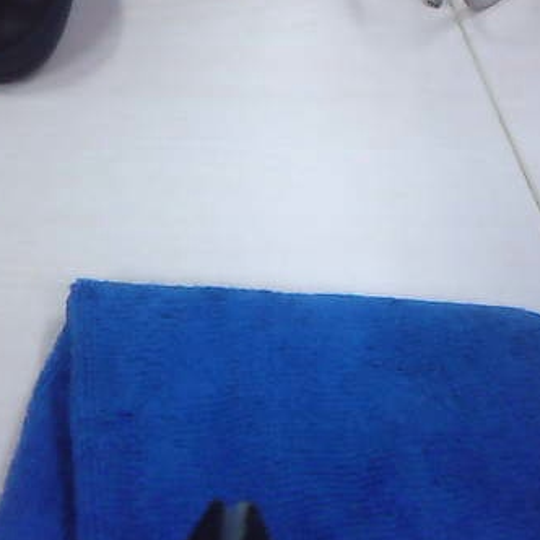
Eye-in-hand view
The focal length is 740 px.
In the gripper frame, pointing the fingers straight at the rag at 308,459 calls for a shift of 0.9 cm right and 7.8 cm down.
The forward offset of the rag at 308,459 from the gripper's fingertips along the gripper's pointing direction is 8.1 cm.
